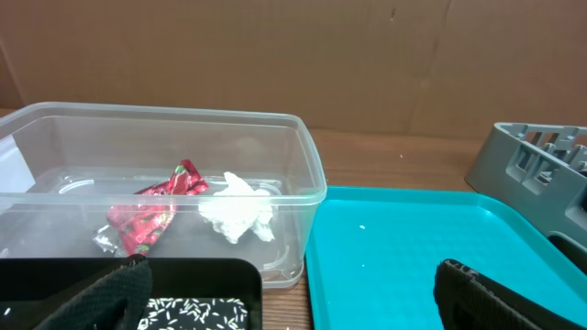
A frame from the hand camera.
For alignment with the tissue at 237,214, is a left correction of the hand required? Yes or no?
Yes.
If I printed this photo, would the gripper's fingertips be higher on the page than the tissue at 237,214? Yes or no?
No.
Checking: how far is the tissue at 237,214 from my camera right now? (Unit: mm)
234
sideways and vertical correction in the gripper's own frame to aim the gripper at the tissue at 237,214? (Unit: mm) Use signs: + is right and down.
[-44, 66]
